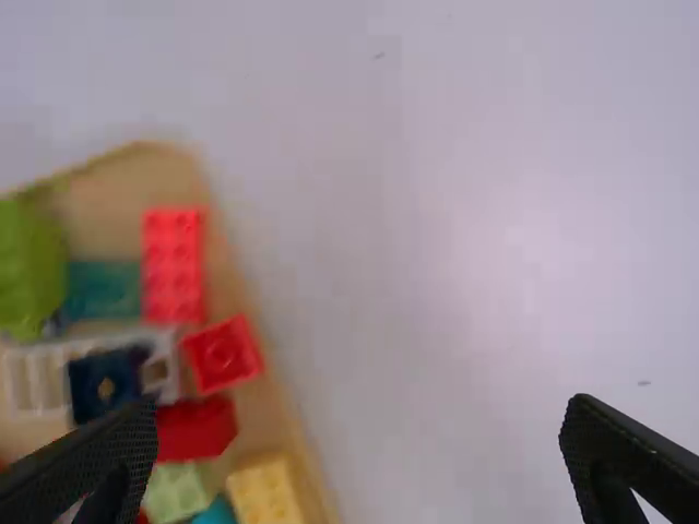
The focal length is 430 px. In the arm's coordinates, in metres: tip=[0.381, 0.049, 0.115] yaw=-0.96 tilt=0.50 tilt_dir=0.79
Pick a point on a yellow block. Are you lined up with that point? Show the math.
Yellow block: at (264, 493)
Where the gripper would land: (385, 336)
Gap right in the image ≈ -0.063 m
Gap up in the image ≈ -0.080 m
Image right, in the arm's axes = (cos(yaw), sin(yaw)) = (cos(-0.96), sin(-0.96)) = (0.574, -0.819)
Image up, in the arm's axes = (-sin(yaw), cos(yaw)) = (0.819, 0.574)
Move = gap right × image right + gap up × image up = -0.063 × (0.574, -0.819) + (-0.080) × (0.819, 0.574) = (-0.102, 0.006) m
Goal = tip + move = (0.381, 0.049) + (-0.102, 0.006) = (0.279, 0.055) m
Distance to move = √((-0.102)² + 0.006²) = 0.102 m
Lined up (within 0.02 m)? 0.102 ≥ 0.02, so no
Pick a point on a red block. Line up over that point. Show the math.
Red block: at (174, 264)
Where the gripper would land: (385, 336)
Gap right in the image ≈ -0.112 m
Gap up in the image ≈ 0.041 m
Image right, in the arm's axes = (cos(yaw), sin(yaw)) = (cos(-0.96), sin(-0.96)) = (0.574, -0.819)
Image up, in the arm's axes = (-sin(yaw), cos(yaw)) = (0.819, 0.574)
Move = gap right × image right + gap up × image up = -0.112 × (0.574, -0.819) + 0.041 × (0.819, 0.574) = (-0.031, 0.115) m
Goal = tip + move = (0.381, 0.049) + (-0.031, 0.115) = (0.350, 0.164) m
Distance to move = √((-0.031)² + 0.115²) = 0.119 m
Lined up before moving (within 0.02 m)? 0.119 ≥ 0.02, so no
